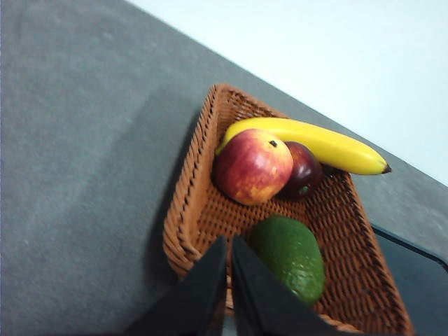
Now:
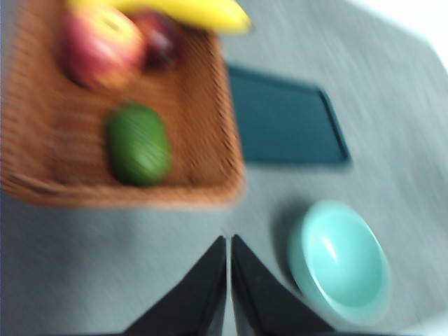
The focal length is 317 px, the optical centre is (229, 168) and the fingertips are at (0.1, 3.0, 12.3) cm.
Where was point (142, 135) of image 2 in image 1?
[300, 243]
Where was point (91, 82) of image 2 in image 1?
[240, 190]
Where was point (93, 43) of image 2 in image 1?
[256, 153]
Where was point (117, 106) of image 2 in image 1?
[253, 221]
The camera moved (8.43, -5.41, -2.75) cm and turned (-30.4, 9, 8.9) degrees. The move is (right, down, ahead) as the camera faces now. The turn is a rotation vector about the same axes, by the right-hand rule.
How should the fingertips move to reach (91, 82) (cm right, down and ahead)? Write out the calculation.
In image 1: (240, 190)
Lens distortion: small
Corrected for the turn = (240, 190) rotated by (30.4, -9, -8.9) degrees = (177, 12)
Disparity in x = 177 − 91 = 86 px
Pixels from centre = 177 − 229 = -52 px
Depth = (focal length × move right − pixels from centre × move ahead) / disparity = (317 × 8.43 − (-52) × (-2.75)) / 86 = (2672.31 − 143) / 86 = 2529.31 / 86 = 29.4 cm
Right of the camera = (x − centre x) × depth / focal length = (91 − 229) × 29.4 / 317 = -12.8 cm
Down from the camera = (y − centre y) × depth / focal length = (82 − 168) × 29.4 / 317 = -8.0 cm
Offset = (right, down, depth) − fingertips = (-12.8, -8.0, 29.4) − (0.1, 3.0, 12.3) = (-12.9, -11.0, 17.1) cm
Is that point where the fingertips would close? no
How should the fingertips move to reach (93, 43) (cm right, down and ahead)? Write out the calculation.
In image 1: (256, 153)
Lens distortion: small
Corrected for the turn = (256, 153) rotated by (30.4, -9, -8.9) degrees = (187, -39)
Disparity in x = 187 − 93 = 94 px
Pixels from centre = 187 − 229 = -42 px
Depth = (focal length × move right − pixels from centre × move ahead) / disparity = (317 × 8.43 − (-42) × (-2.75)) / 94 = (2672.31 − 115.5) / 94 = 2556.81 / 94 = 27.2 cm
Right of the camera ≈ -11.5 cm
Down from the camera ≈ -10.6 cm
Offset = (right, down, depth) − fingertips = (-11.5, -10.6, 27.2) − (0.1, 3.0, 12.3) = (-11.6, -13.6, 14.9) cm
Is that point where the fingertips would close? no
